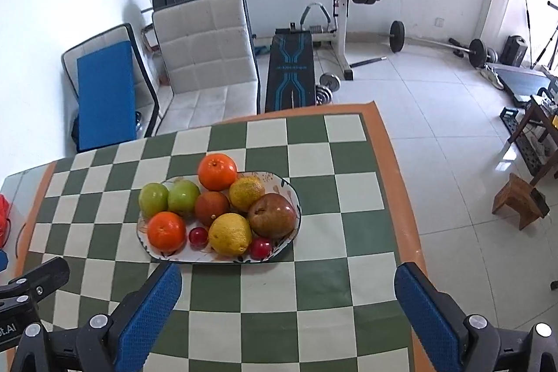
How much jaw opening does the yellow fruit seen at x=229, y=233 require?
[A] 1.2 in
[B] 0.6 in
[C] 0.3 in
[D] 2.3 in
D

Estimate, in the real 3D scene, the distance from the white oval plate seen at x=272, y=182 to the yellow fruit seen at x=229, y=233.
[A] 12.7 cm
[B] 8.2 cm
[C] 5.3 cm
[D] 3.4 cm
A

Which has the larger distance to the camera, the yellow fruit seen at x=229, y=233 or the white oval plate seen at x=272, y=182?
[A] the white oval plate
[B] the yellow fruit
A

